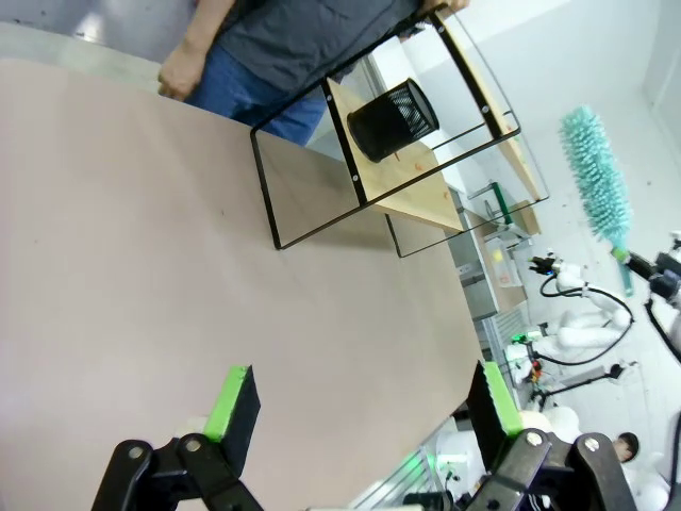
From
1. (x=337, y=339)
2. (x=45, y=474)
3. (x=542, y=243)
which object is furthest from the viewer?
(x=542, y=243)

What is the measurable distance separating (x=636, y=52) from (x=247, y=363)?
12.468ft

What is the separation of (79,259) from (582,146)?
2.613 feet

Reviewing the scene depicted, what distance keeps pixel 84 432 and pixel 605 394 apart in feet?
12.497

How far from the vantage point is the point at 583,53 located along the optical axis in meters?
2.327

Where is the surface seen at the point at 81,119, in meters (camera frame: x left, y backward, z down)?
(0.323, -0.359, -0.188)

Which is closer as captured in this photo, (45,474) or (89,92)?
(45,474)

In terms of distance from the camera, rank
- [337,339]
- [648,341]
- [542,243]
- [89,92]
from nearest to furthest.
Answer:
[89,92] < [337,339] < [648,341] < [542,243]

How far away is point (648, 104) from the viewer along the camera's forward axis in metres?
2.724

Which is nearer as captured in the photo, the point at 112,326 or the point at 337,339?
the point at 112,326

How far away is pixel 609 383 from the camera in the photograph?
2.869 metres

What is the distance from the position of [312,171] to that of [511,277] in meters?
2.182

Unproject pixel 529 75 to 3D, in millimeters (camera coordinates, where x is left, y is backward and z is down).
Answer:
(-1472, -2593, -1629)

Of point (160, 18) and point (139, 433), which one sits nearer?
point (139, 433)

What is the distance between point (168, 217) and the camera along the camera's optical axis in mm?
434

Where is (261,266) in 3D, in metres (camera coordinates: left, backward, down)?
(0.125, -0.540, -0.013)

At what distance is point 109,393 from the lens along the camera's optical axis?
11.87 inches

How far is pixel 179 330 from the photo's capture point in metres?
0.394

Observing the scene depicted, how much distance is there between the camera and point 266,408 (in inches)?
17.88

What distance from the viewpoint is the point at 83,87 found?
37.0cm

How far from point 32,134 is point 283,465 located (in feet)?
1.617

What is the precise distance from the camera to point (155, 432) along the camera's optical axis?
325 mm

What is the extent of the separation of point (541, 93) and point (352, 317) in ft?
10.486
